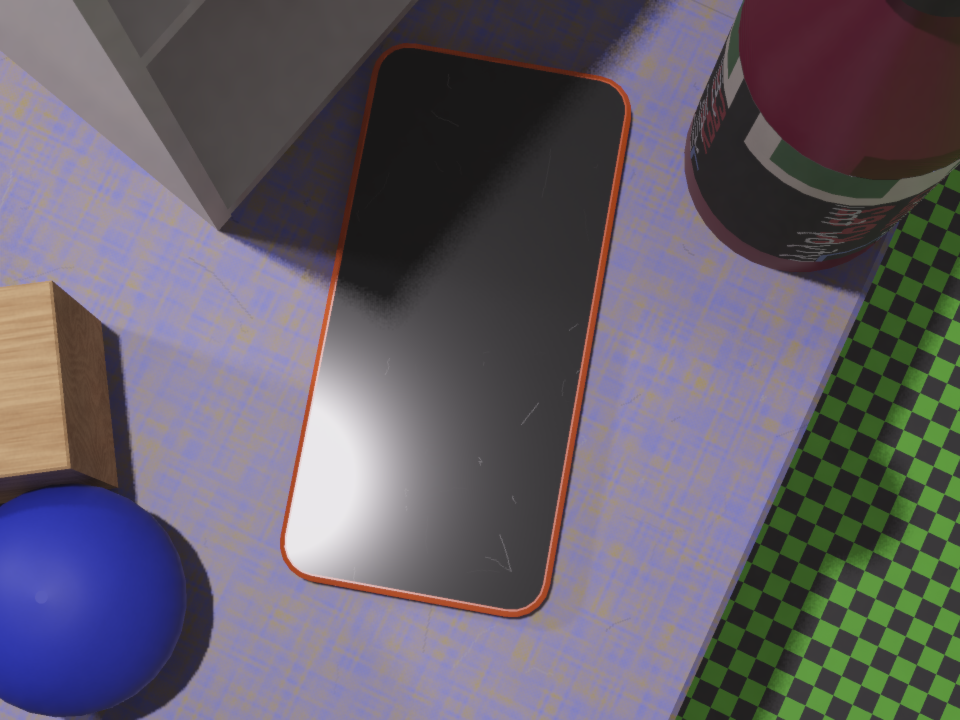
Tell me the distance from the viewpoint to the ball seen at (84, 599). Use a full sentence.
The distance between the lens and the ball seen at (84, 599) is 0.434 m.

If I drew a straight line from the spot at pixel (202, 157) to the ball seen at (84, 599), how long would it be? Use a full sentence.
The direct distance between the spot at pixel (202, 157) and the ball seen at (84, 599) works out to 0.140 m.

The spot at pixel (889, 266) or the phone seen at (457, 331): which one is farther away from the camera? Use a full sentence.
As for the spot at pixel (889, 266) and the phone seen at (457, 331), the farther away is the spot at pixel (889, 266).

